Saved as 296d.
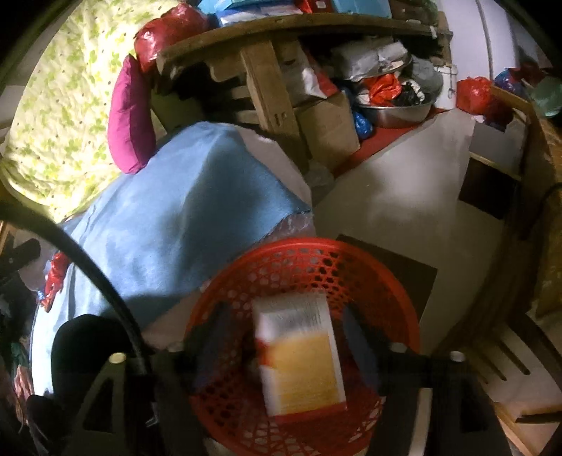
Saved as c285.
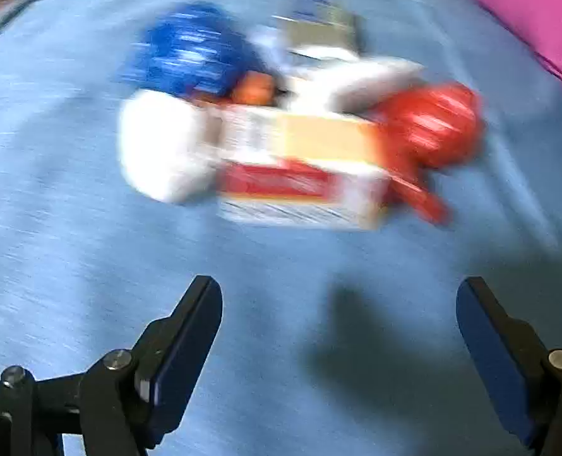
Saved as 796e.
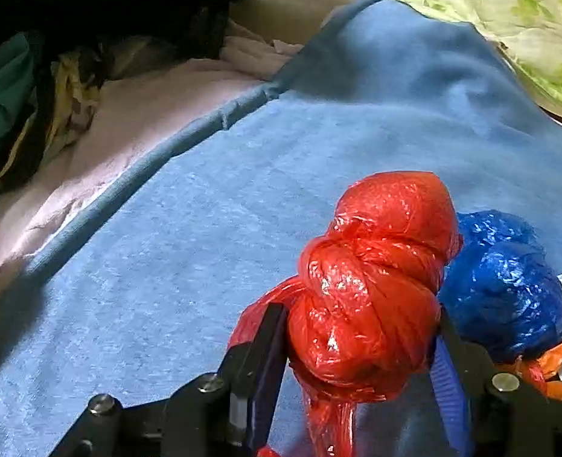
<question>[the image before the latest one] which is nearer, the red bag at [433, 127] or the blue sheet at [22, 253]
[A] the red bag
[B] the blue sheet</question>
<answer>B</answer>
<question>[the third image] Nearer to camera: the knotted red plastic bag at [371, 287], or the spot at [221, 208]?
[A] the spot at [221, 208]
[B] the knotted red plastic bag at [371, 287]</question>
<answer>B</answer>
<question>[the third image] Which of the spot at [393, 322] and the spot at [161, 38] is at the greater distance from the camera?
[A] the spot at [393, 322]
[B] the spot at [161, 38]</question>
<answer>B</answer>
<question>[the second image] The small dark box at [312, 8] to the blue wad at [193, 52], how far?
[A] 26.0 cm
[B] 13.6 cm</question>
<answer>B</answer>
